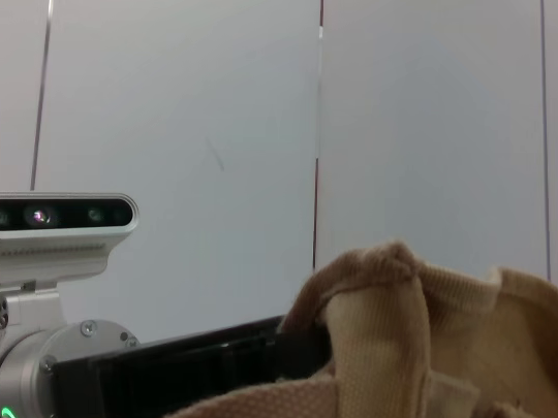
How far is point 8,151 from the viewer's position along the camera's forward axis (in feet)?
2.305

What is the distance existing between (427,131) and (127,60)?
0.372m

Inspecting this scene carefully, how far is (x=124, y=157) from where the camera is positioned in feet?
2.519

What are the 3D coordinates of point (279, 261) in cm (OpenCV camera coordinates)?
(0.1, 7.3, 86.5)

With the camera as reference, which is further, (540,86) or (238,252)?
(238,252)

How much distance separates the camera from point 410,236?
73.2 cm

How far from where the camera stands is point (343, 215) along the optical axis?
0.837m

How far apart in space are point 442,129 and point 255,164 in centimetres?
26.2

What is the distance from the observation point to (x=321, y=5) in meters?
0.920

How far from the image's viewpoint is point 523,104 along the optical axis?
642mm

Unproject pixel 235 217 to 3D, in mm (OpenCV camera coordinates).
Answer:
(-59, 11, 836)

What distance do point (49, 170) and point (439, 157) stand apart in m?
0.444

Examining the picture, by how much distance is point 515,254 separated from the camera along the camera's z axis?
62.1 centimetres

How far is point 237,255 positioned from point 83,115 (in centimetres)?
25.9

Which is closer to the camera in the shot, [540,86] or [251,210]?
[540,86]

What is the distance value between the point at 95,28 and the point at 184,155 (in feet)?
0.591

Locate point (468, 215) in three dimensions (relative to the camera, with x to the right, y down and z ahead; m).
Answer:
(0.206, 0.007, 0.674)

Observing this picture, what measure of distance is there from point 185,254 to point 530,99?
0.444m

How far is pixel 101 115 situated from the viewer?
2.485 feet

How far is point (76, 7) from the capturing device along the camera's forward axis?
0.749m
